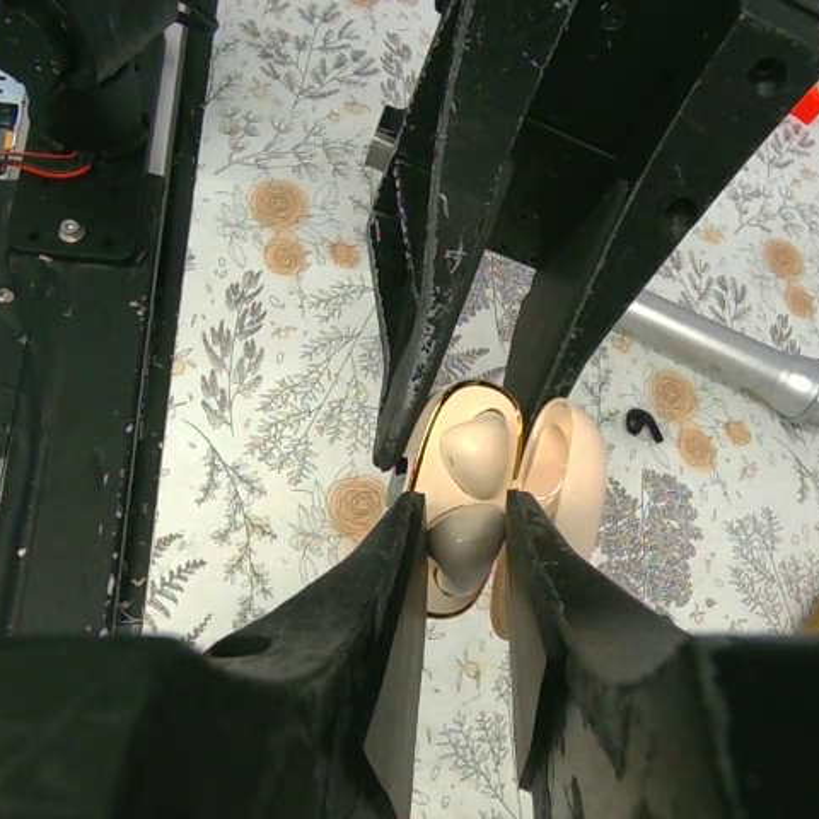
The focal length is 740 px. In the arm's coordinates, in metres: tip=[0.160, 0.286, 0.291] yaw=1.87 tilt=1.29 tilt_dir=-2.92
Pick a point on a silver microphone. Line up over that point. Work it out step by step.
Silver microphone: pixel (795, 383)
Going straight down, the gripper lands at: (329, 651)
Error right in the picture ≈ 0.305 m
Error up in the picture ≈ 0.184 m
Picture right, in the arm's axes = (cos(yaw), sin(yaw)) = (cos(1.87), sin(1.87)) = (-0.295, 0.956)
Picture up, in the arm's axes = (-sin(yaw), cos(yaw)) = (-0.956, -0.295)
Move = error right × picture right + error up × picture up = 0.305 × (-0.295, 0.956) + 0.184 × (-0.956, -0.295) = (-0.266, 0.237) m
Goal = tip + move = (0.160, 0.286) + (-0.266, 0.237) = (-0.106, 0.523) m
Distance to move = √((-0.266)² + 0.237²) = 0.356 m
Lined up before the move (within 0.02 m)? 0.356 ≥ 0.02, so no
